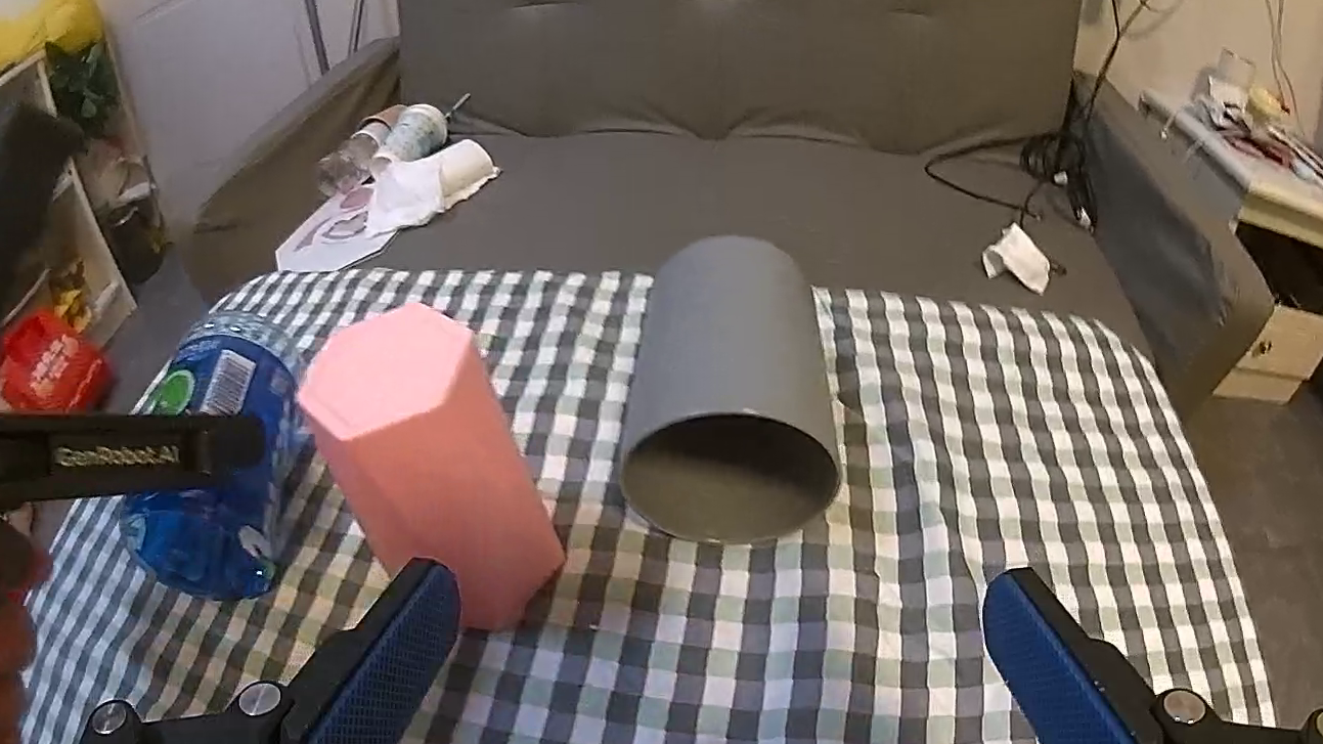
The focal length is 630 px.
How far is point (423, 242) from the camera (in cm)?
72.6
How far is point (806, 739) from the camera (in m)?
0.163
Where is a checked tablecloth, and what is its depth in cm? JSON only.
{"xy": [930, 568], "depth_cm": 20.7}
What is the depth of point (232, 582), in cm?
17.9
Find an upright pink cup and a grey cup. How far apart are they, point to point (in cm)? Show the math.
Upright pink cup: pixel (429, 455), depth: about 14.4 cm
Grey cup: pixel (731, 384), depth: about 18.1 cm
Offset in the image plane: about 7.7 cm
Depth offset = 18.1 - 14.4 = 3.7 cm
Straight-line distance = sqrt(offset in the image plane^2 + depth offset^2) = sqrt(7.7^2 + 3.7^2) = 8.5 cm
